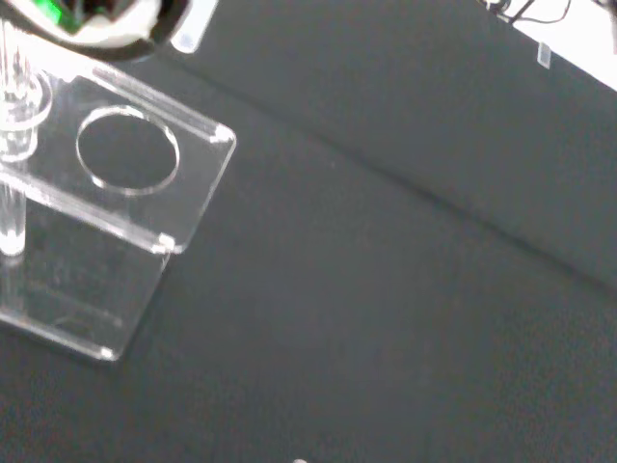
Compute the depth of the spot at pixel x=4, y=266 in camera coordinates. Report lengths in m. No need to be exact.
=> The spot at pixel x=4, y=266 sits about 0.41 m away.
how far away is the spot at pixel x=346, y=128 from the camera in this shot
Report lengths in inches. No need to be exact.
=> 24 in.
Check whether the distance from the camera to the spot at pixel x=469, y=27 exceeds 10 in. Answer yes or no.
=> Yes.
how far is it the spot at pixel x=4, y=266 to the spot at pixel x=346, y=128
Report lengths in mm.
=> It comes to 341 mm.
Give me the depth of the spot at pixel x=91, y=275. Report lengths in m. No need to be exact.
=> 0.43 m, roughly.
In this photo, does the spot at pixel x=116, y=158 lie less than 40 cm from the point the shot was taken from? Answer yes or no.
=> No.
